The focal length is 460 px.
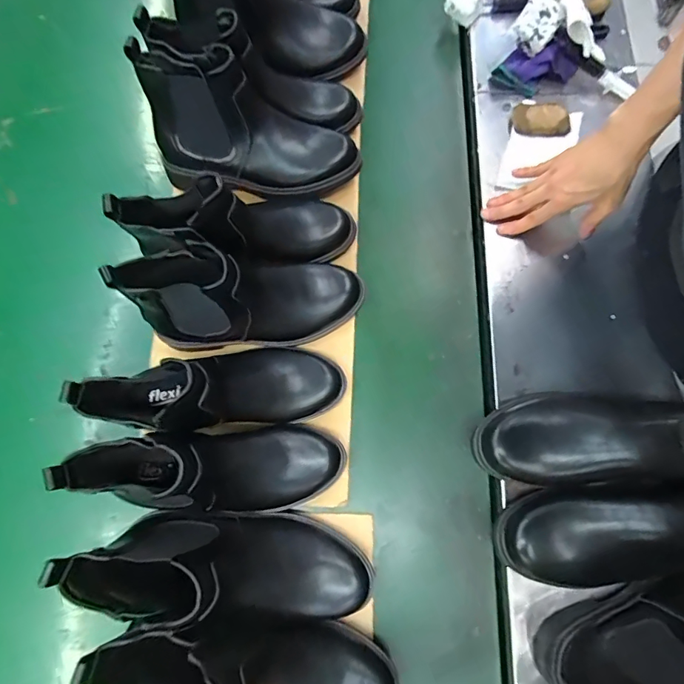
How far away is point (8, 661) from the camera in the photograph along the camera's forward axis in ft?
1.605

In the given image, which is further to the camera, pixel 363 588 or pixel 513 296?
pixel 513 296

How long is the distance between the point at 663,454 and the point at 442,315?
0.896 ft

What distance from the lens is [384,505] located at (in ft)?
1.702

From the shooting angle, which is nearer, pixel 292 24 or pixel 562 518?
pixel 562 518

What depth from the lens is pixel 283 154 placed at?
543 mm

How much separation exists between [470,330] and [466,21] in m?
0.450

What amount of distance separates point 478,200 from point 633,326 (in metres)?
0.246

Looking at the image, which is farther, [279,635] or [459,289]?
[459,289]

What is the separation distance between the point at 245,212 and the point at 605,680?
566 millimetres

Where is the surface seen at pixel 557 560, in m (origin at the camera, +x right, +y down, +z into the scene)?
(0.214, 0.216, 0.450)

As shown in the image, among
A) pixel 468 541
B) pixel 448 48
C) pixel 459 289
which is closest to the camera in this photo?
pixel 468 541

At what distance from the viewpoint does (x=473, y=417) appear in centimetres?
54.2

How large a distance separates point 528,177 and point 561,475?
1.173 feet

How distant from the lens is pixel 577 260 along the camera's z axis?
22.22 inches

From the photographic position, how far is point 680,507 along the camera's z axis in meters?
0.400

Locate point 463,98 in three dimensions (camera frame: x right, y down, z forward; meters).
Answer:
(0.182, -0.365, 0.683)

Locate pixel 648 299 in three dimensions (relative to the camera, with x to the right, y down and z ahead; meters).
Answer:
(0.361, -0.050, 0.537)

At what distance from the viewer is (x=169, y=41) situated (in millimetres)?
501

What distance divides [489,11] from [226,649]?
85.2 centimetres

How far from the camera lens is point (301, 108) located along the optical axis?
1.877ft

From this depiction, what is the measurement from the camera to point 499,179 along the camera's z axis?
595 millimetres

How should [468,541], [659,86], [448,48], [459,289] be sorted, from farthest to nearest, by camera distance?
[448,48] → [459,289] → [468,541] → [659,86]
